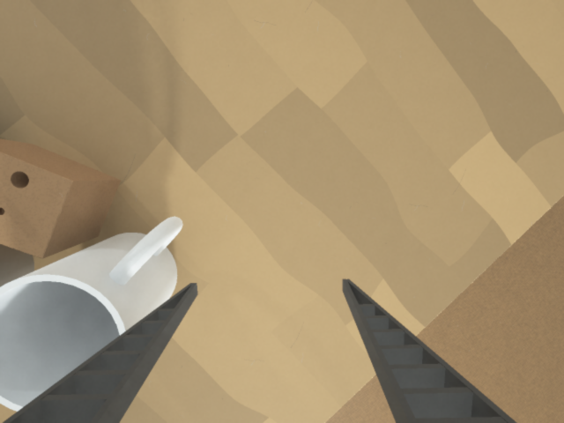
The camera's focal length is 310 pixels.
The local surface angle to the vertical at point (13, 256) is 8 degrees.
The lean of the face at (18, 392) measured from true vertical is 0 degrees.
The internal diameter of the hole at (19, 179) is 0.9 cm.
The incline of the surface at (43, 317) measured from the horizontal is 90 degrees.
